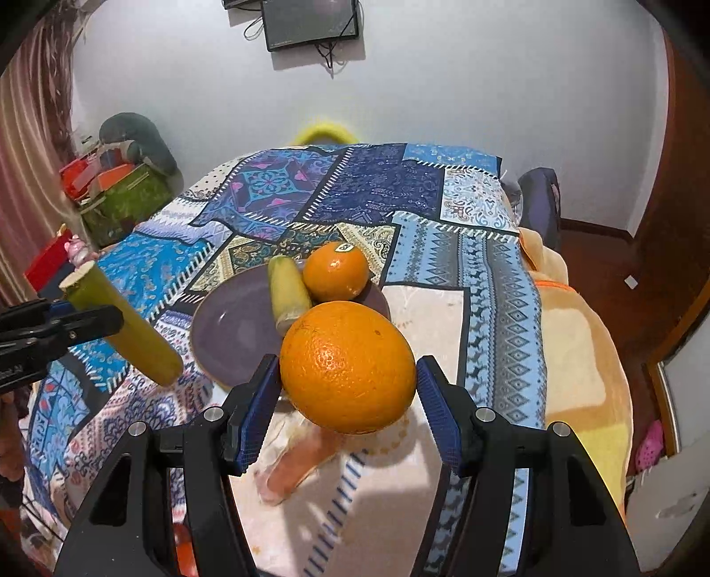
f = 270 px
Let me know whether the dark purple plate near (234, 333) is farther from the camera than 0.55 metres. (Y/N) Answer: N
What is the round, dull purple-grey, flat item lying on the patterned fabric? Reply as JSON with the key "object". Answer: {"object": "plate"}
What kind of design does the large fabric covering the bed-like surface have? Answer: Patchwork of varied prints
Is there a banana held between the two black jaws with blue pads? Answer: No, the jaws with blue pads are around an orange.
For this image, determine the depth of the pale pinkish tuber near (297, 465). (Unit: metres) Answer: roughly 0.163 metres
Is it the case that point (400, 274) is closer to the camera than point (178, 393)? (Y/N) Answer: N
